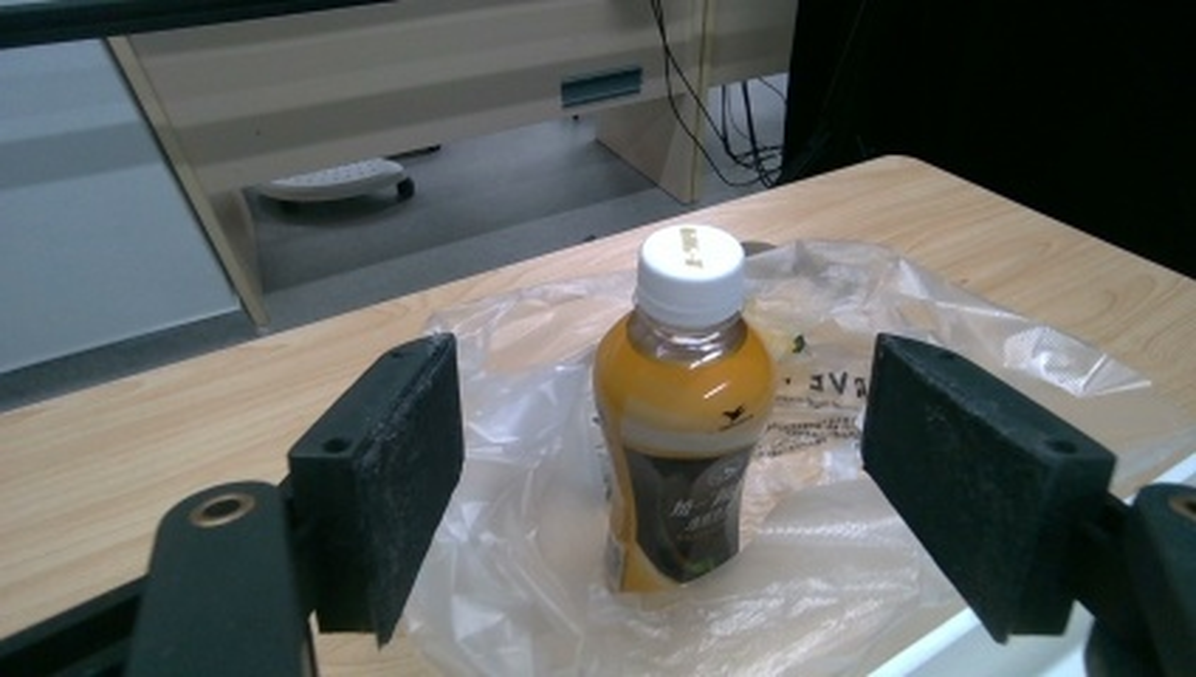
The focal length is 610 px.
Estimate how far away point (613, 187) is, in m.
1.85
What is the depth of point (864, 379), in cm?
32.4
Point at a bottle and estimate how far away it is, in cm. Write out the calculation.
Location: (684, 359)
Opposite edges: (598, 413), (770, 401)
Size in pixels = sqrt((770 - 598)^2 + (413 - 401)^2) = 172 px
Physical size ≈ 5.2 cm
Distance from the camera = focal length * physical size / size in pixels = 610 * 5.2 / 172 = 18.4 cm
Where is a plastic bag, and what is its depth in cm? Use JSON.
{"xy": [833, 579], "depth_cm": 17.2}
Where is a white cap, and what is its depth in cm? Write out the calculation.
Location: (692, 255)
Opposite edges: (638, 276), (743, 276)
Size in pixels = 743 - 638 = 105 px
Physical size ≈ 2.8 cm
Distance from the camera = focal length * physical size / size in pixels = 610 * 2.8 / 105 = 16.3 cm
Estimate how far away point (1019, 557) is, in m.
0.07
